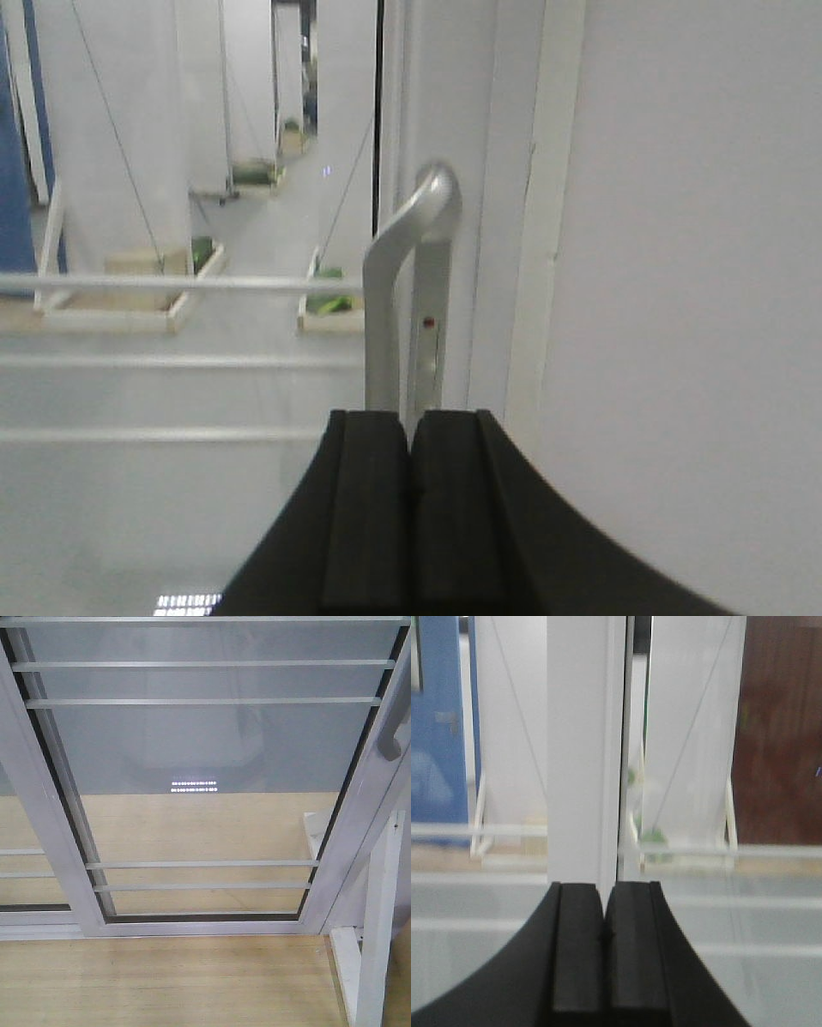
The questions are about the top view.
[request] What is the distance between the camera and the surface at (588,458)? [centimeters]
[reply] Looks like 55.3 centimeters.
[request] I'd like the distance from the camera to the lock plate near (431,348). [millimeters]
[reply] About 499 millimeters.
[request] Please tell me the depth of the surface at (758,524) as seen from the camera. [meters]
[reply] Around 0.554 meters.
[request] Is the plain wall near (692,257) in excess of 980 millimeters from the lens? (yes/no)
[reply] no
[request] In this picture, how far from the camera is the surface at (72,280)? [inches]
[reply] Roughly 17.9 inches from the viewpoint.
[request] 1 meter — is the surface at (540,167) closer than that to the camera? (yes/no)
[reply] yes
